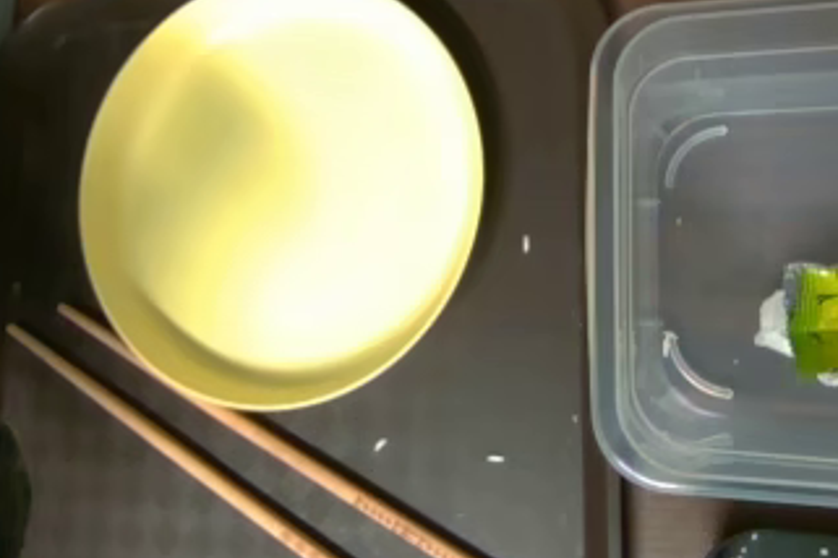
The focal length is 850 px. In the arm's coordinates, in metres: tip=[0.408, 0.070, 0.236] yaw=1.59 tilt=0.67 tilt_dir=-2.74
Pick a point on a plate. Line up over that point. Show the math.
Plate: pixel (280, 165)
Where the gripper would land: (614, 395)
Error right in the image ≈ -0.142 m
Error up in the image ≈ 0.097 m
Image right, in the arm's axes = (cos(yaw), sin(yaw)) = (cos(1.59), sin(1.59)) = (-0.019, 1.000)
Image up, in the arm's axes = (-sin(yaw), cos(yaw)) = (-1.000, -0.019)
Move = error right × image right + error up × image up = -0.142 × (-0.019, 1.000) + 0.097 × (-1.000, -0.019) = (-0.094, -0.144) m
New position = tip + move = (0.408, 0.070) + (-0.094, -0.144) = (0.314, -0.074) m
Length of the move = √((-0.094)² + (-0.144)²) = 0.172 m
Already lined up (within 0.02 m)? 0.172 ≥ 0.02, so no
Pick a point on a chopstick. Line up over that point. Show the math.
Chopstick: pixel (207, 473)
Where the gripper would land: (614, 395)
Error right in the image ≈ -0.173 m
Error up in the image ≈ -0.036 m
Image right, in the arm's axes = (cos(yaw), sin(yaw)) = (cos(1.59), sin(1.59)) = (-0.019, 1.000)
Image up, in the arm's axes = (-sin(yaw), cos(yaw)) = (-1.000, -0.019)
Move = error right × image right + error up × image up = -0.173 × (-0.019, 1.000) + (-0.036) × (-1.000, -0.019) = (0.039, -0.172) m
New position = tip + move = (0.408, 0.070) + (0.039, -0.172) = (0.447, -0.102) m
Length of the move = √(0.039² + (-0.172)²) = 0.176 m
Already lined up (within 0.02 m)? 0.176 ≥ 0.02, so no
